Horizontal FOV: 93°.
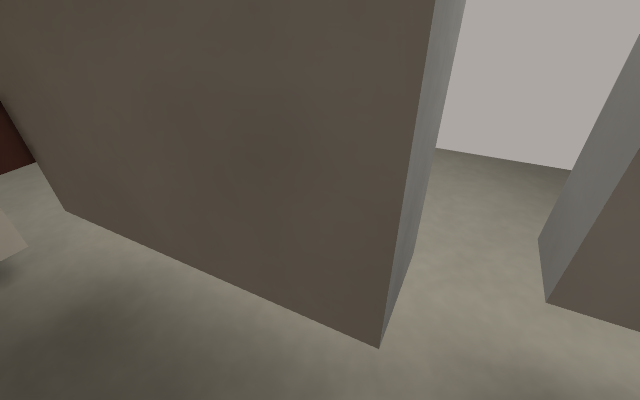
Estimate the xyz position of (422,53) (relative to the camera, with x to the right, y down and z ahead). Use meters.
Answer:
(0.086, -0.124, 0.258)

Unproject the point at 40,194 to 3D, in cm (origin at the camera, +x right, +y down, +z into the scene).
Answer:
(-136.5, -2.7, 149.3)

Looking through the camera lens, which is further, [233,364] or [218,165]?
[233,364]

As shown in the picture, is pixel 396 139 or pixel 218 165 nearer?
pixel 396 139

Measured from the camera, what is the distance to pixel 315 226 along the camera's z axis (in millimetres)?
423

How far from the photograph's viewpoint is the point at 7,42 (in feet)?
1.788

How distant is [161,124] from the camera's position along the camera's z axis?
464 mm

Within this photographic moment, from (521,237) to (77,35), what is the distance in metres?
1.397

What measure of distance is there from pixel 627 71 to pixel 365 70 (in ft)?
1.643

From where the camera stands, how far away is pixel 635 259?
1.530 ft

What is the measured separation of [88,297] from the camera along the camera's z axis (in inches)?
38.18

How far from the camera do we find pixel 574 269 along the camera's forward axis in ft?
1.692

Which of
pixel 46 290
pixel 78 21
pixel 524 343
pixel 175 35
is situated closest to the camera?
pixel 175 35

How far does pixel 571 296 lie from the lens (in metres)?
0.542

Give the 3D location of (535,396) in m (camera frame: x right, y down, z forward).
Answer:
(0.502, 0.457, 0.711)

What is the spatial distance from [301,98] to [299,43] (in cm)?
5.4

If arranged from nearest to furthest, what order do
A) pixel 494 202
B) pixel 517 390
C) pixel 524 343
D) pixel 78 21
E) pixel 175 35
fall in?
1. pixel 175 35
2. pixel 78 21
3. pixel 517 390
4. pixel 524 343
5. pixel 494 202

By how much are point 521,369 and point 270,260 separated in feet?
2.340

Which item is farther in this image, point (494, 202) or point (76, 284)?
point (494, 202)

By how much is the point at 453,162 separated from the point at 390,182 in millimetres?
1538

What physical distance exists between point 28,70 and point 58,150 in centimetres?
17.5

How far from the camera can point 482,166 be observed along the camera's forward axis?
1.661 metres

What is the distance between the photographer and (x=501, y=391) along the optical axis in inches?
28.41
